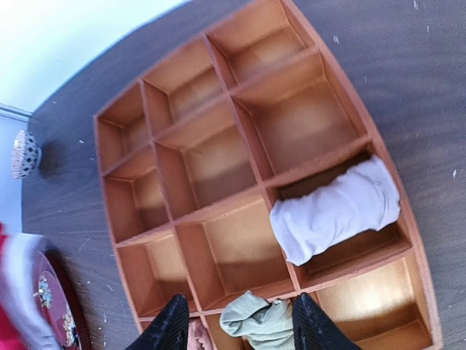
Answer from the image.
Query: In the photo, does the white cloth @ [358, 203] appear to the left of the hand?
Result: No.
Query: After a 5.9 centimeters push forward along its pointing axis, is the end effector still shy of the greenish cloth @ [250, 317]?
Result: No.
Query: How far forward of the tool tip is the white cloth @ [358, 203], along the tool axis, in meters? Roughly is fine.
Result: The approach depth from the fingertips to the white cloth @ [358, 203] is about 0.07 meters.
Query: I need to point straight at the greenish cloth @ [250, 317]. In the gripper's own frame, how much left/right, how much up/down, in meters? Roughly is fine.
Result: In the gripper frame, pointing the fingers straight at the greenish cloth @ [250, 317] calls for a shift of 0.01 meters right and 0.08 meters down.
